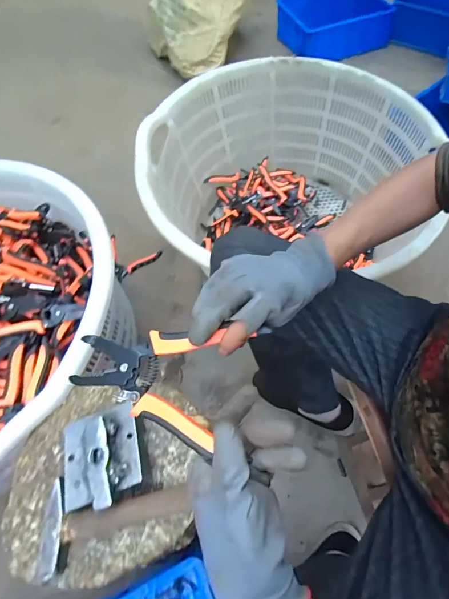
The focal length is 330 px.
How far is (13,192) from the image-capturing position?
30.19 inches

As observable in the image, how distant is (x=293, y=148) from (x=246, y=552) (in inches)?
38.78

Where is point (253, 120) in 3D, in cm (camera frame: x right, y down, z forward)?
(9.3, -50.0, 89.4)

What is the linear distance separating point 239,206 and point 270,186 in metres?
0.106

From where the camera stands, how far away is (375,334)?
421 mm

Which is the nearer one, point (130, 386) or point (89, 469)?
point (130, 386)

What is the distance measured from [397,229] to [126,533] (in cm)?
45.5

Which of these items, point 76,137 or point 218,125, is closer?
point 218,125

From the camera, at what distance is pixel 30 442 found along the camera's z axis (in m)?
0.485

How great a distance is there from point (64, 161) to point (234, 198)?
79.0 centimetres

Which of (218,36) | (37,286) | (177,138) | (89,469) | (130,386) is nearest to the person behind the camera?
(130,386)

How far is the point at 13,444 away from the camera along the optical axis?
498 millimetres

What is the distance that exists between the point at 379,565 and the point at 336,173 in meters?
0.925

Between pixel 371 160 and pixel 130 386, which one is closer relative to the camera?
pixel 130 386

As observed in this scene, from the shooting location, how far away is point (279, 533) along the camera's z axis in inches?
10.40

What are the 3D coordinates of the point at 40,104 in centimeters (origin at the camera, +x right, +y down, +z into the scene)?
(-61.4, -68.9, 125.9)

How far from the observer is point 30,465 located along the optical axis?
0.466 meters

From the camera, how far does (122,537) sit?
0.411 m

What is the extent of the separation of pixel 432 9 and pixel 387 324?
137.4cm

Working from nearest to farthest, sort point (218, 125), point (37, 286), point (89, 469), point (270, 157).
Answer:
point (89, 469) → point (37, 286) → point (218, 125) → point (270, 157)

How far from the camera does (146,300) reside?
92.0cm

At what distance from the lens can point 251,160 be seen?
97.4 centimetres

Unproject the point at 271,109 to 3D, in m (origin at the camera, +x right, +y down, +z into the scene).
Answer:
(0.139, -0.523, 0.873)
